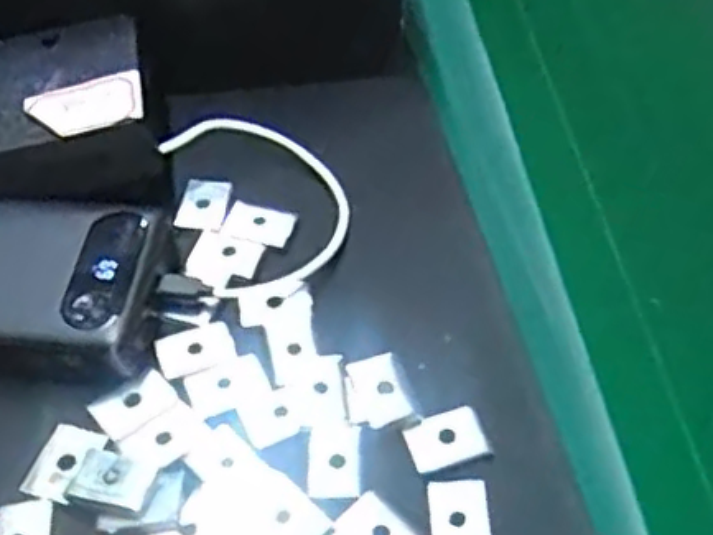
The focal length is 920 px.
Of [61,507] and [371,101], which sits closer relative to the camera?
[61,507]

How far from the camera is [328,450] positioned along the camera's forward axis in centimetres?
32.8

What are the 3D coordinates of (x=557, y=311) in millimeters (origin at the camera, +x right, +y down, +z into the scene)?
(82, 18, 371)

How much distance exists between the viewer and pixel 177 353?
0.357 m

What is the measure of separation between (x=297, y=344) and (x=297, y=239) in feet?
0.192

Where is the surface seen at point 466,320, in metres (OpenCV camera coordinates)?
(0.045, 0.021, 0.368)

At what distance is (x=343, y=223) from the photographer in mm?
405

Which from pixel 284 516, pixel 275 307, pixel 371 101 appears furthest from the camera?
pixel 371 101

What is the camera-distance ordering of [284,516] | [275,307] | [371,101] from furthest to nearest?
[371,101] > [275,307] > [284,516]

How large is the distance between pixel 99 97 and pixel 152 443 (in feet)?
0.478

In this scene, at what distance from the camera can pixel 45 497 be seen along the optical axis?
317 millimetres

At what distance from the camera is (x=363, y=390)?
0.341m

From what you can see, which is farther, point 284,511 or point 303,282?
point 303,282

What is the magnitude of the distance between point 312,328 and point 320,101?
0.152 m

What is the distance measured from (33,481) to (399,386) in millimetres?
132

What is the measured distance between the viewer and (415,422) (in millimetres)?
333

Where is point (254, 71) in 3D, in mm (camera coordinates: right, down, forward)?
(-52, -101, 482)

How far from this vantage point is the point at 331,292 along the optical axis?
1.260 feet

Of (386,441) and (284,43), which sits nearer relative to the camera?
(386,441)

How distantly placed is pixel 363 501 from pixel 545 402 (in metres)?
0.078

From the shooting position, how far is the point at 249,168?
42.5 cm

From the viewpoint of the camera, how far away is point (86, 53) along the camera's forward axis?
40.7 cm

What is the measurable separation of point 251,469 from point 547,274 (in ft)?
0.489
